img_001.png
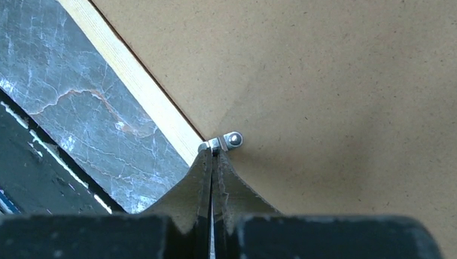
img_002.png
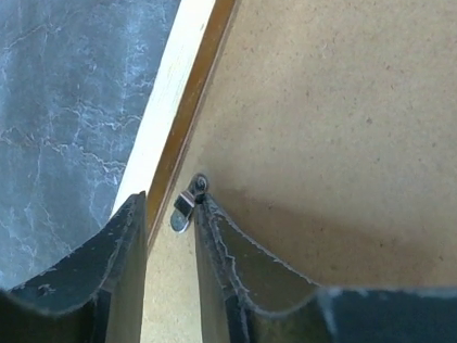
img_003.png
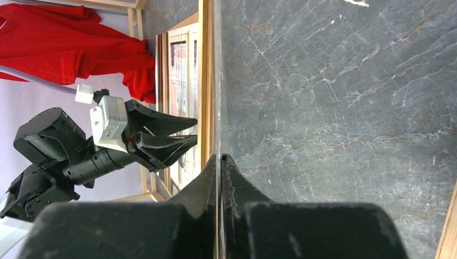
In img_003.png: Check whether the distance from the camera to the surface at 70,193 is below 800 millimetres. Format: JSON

{"answer": true}

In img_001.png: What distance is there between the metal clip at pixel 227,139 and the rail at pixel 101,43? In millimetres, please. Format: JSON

{"answer_mm": 86}

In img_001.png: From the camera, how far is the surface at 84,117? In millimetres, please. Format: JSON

{"answer_mm": 202}

